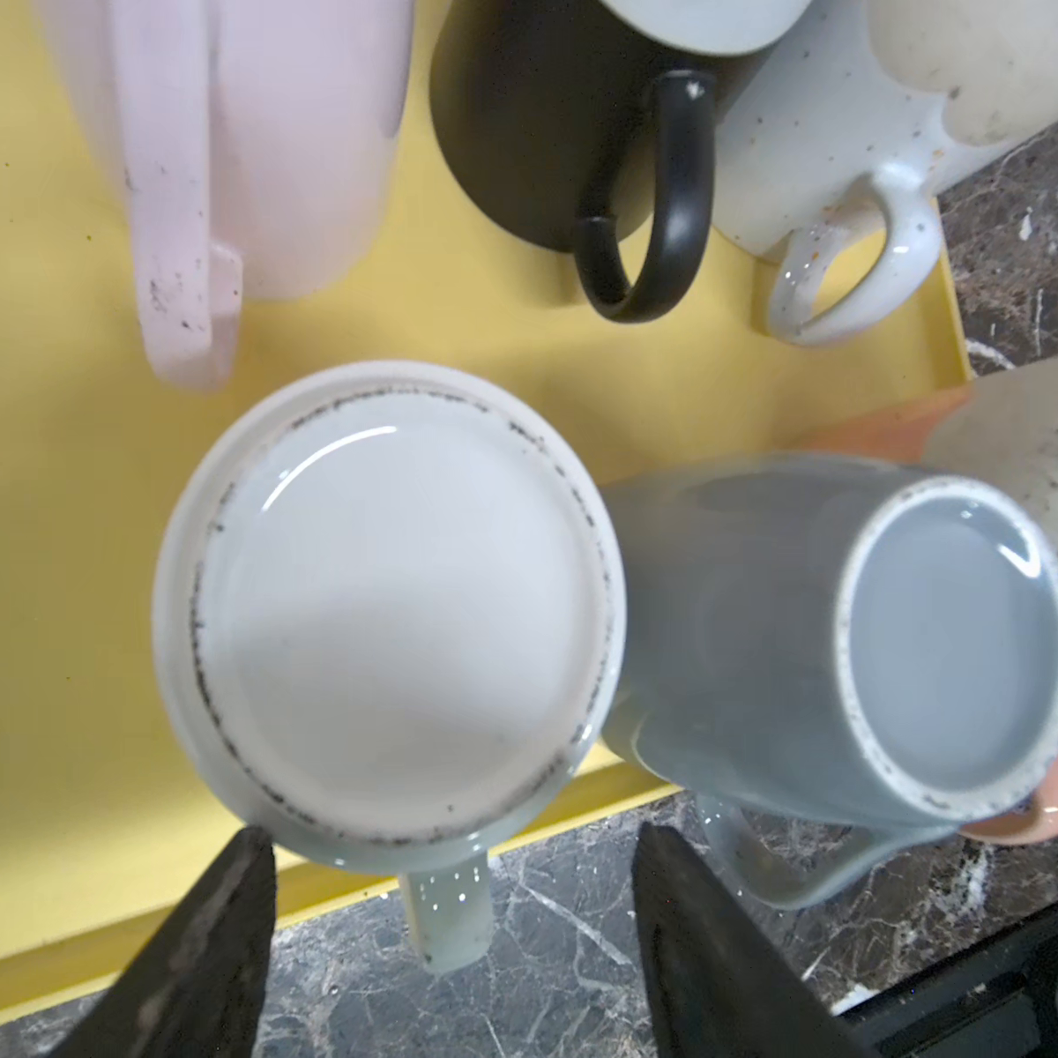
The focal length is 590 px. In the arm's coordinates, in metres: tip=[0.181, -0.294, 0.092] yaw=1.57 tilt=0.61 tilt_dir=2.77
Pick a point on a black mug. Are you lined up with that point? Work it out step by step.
Black mug: at (569, 108)
Going straight down, the gripper lands at: (445, 867)
Gap right in the image ≈ 0.040 m
Gap up in the image ≈ 0.155 m
Image right, in the arm's axes = (cos(yaw), sin(yaw)) = (cos(1.57), sin(1.57)) = (0.001, 1.000)
Image up, in the arm's axes = (-sin(yaw), cos(yaw)) = (-1.000, 0.001)
Move = gap right × image right + gap up × image up = 0.040 × (0.001, 1.000) + 0.155 × (-1.000, 0.001) = (-0.155, 0.040) m
Target = tip + move = (0.181, -0.294) + (-0.155, 0.040) = (0.026, -0.254) m
Length of the move = √((-0.155)² + 0.040²) = 0.160 m
Lined up (within 0.02 m)? 0.160 ≥ 0.02, so no
